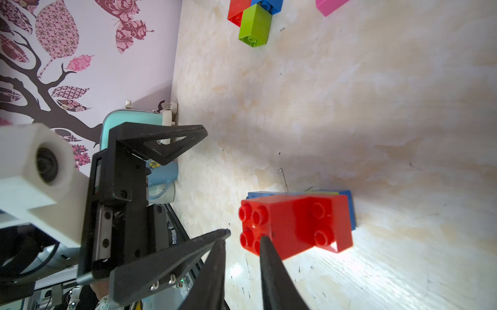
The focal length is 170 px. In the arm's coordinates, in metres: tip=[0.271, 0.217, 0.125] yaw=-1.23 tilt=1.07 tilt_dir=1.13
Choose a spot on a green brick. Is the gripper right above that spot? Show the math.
Green brick: at (256, 20)
Where the gripper would land: (340, 223)
Offset right in the picture ≈ -0.070 m
Offset up in the picture ≈ 0.243 m
Picture right, in the arm's axes = (cos(yaw), sin(yaw)) = (cos(-1.23), sin(-1.23)) = (0.334, -0.942)
Picture up, in the arm's axes = (-sin(yaw), cos(yaw)) = (0.942, 0.334)
Move = offset right × picture right + offset up × picture up = -0.070 × (0.334, -0.942) + 0.243 × (0.942, 0.334) = (0.206, 0.147) m
New position = tip + move = (0.271, 0.217) + (0.206, 0.147) = (0.477, 0.364) m
Length of the move = √(0.206² + 0.147²) = 0.253 m
Lined up (within 0.02 m)? 0.253 ≥ 0.02, so no
